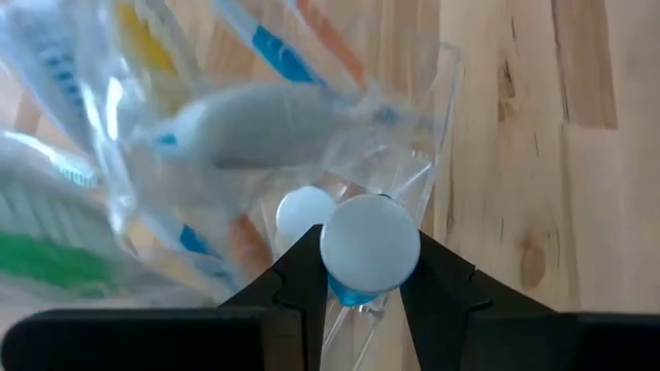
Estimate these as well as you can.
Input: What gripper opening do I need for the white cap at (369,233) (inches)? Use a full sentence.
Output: The true width of the white cap at (369,233) is 0.9 inches.
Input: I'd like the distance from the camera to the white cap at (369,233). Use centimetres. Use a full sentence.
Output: The camera sees the white cap at (369,233) at a depth of 7.8 centimetres.
